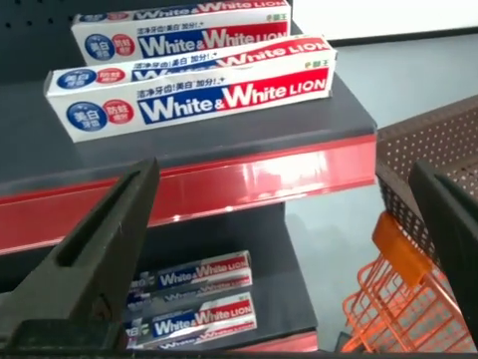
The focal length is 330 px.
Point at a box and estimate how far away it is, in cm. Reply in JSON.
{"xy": [175, 30], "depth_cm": 32.5}
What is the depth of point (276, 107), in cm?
28.6
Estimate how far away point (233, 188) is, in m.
0.256
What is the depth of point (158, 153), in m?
0.245
